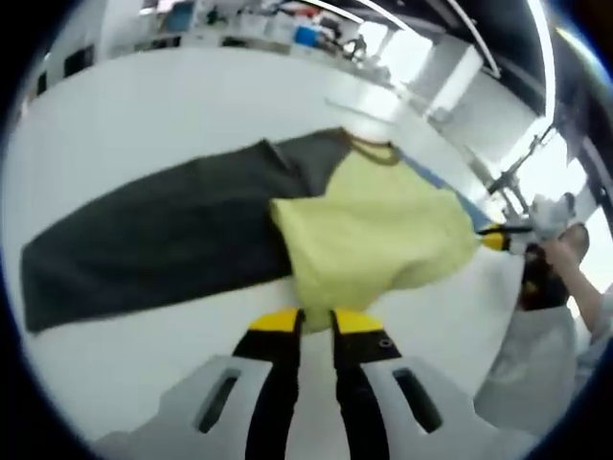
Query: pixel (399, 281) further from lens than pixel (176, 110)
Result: no
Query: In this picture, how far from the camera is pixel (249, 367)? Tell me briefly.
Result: Around 2.3 inches.
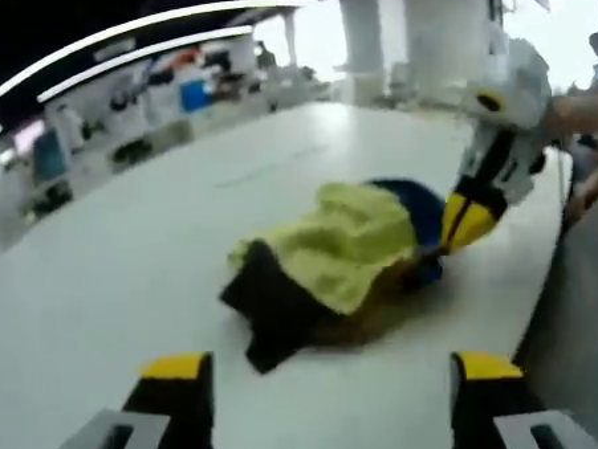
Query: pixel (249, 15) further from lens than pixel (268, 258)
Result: yes
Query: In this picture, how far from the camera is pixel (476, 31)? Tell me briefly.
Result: Around 120.1 inches.
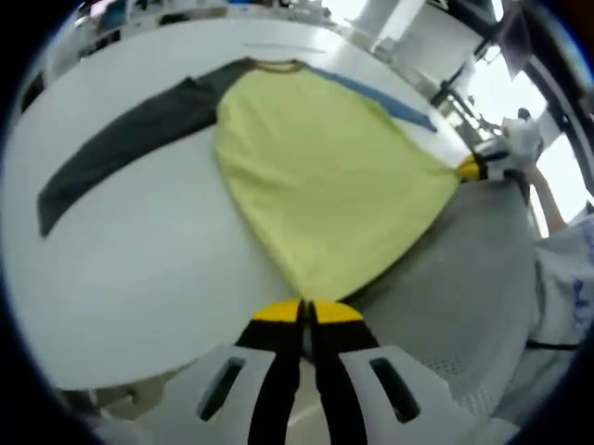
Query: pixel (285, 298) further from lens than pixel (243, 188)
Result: no
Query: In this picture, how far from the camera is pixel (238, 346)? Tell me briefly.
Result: Around 2.6 inches.
